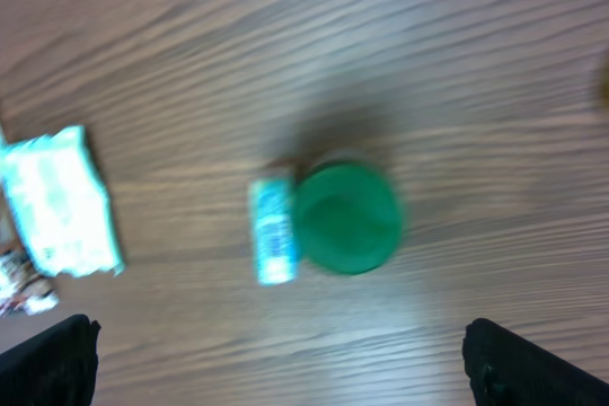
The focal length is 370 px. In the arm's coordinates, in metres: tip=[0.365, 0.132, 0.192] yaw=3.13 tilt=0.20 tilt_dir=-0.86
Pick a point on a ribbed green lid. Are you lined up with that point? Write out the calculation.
Ribbed green lid: pixel (346, 209)
Going straight down, the gripper lands at: (318, 207)
Error right in the picture ≈ 0.016 m
Error up in the picture ≈ 0.000 m
Picture right, in the arm's axes = (cos(yaw), sin(yaw)) = (cos(3.13), sin(3.13)) = (-1.000, 0.012)
Picture up, in the arm's axes = (-sin(yaw), cos(yaw)) = (-0.012, -1.000)
Move = error right × picture right + error up × picture up = 0.016 × (-1.000, 0.012) + 0.000 × (-0.012, -1.000) = (-0.016, 0.000) m
New position = tip + move = (0.365, 0.132) + (-0.016, 0.000) = (0.349, 0.132) m
Distance to move = √((-0.016)² + 0.000²) = 0.016 m
Lined up (within 0.02 m)? 0.016 < 0.02, so yes
